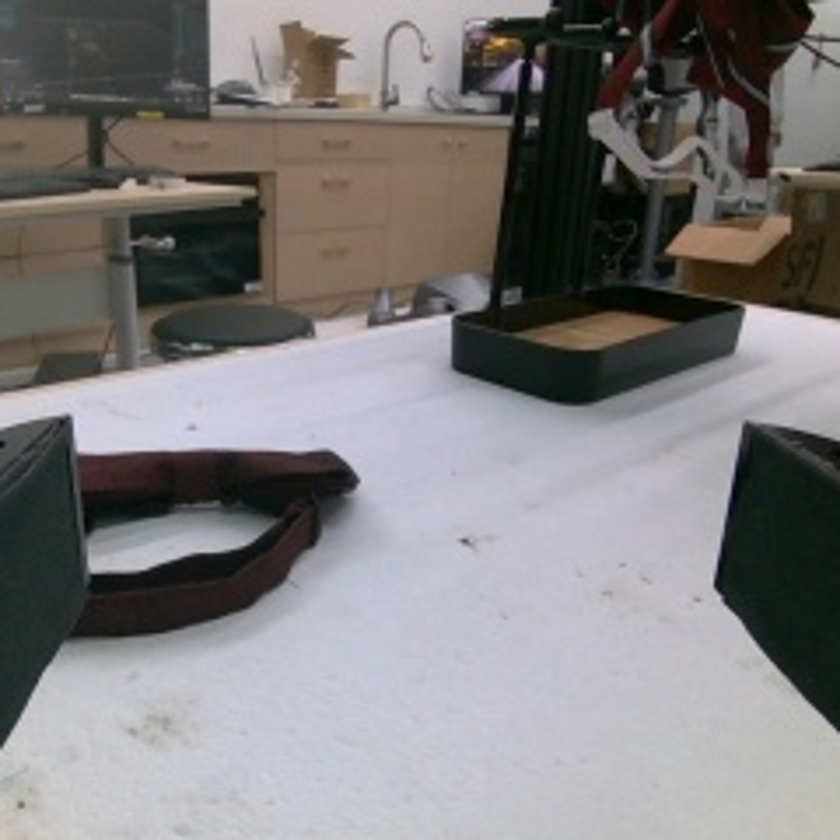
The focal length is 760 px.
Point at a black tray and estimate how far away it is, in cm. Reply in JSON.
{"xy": [575, 372], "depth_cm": 39.7}
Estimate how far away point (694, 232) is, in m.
2.202
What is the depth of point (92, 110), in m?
1.801
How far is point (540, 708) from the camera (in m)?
0.190
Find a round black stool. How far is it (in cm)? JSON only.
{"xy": [215, 327], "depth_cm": 143.1}
